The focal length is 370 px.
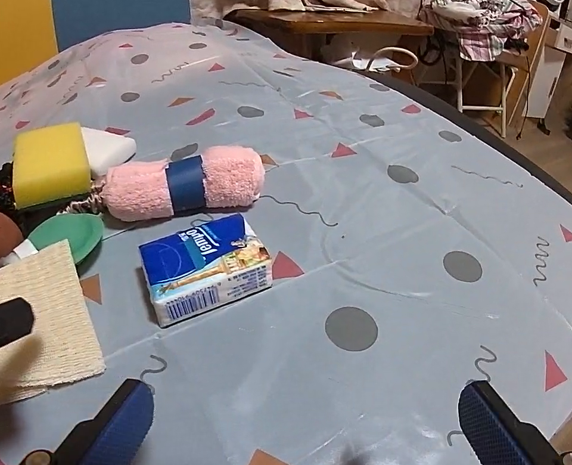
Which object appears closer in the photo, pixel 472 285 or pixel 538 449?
pixel 538 449

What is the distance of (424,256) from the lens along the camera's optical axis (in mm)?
256

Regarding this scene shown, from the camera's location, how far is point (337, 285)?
234mm

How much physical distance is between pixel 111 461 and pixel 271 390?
4.47 inches

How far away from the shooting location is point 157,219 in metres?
0.284

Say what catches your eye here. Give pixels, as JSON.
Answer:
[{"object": "yellow-and-blue chair", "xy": [58, 2]}]

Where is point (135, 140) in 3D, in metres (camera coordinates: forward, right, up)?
(0.384, -0.170, 0.108)

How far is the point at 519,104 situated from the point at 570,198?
1745 millimetres

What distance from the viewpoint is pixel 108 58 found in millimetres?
517

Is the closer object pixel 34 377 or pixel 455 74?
pixel 34 377

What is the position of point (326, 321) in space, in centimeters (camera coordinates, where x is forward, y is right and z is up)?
(21.3, 2.4, -5.2)

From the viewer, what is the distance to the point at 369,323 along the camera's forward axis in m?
0.212

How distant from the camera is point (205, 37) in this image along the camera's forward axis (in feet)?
2.047

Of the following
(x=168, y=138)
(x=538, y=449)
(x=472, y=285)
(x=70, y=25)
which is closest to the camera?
(x=538, y=449)

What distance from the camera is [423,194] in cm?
31.6

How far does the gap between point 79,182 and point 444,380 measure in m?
0.303

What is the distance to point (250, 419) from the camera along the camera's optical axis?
0.541 feet

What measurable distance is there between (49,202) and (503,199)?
0.418 meters
